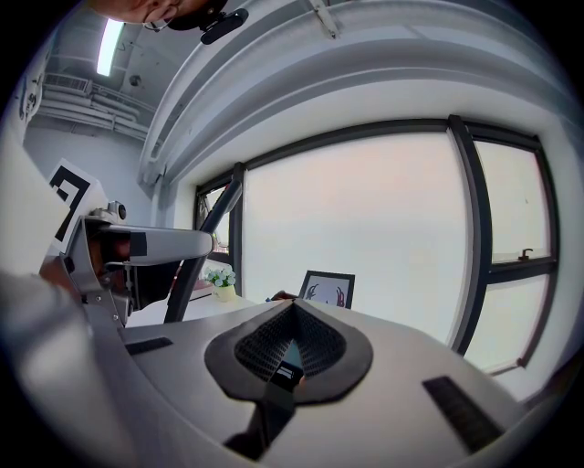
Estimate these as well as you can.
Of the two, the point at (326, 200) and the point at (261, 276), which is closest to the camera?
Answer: point at (326, 200)
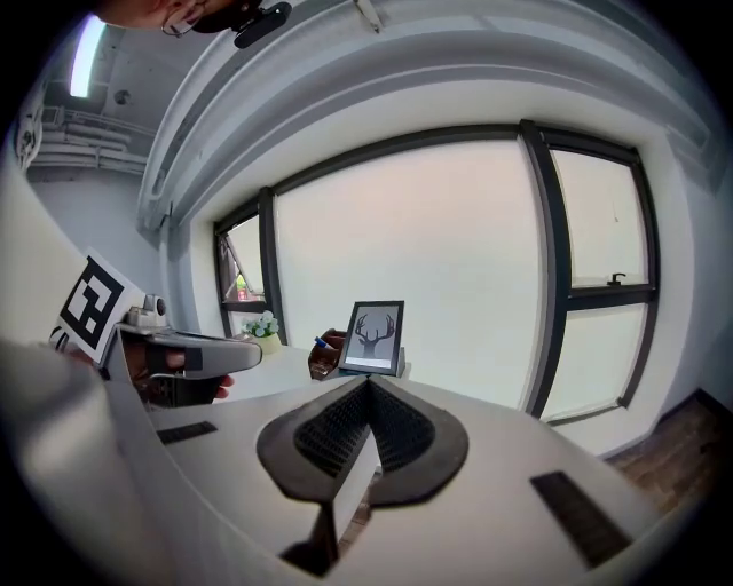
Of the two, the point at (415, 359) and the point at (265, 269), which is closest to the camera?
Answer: point at (415, 359)
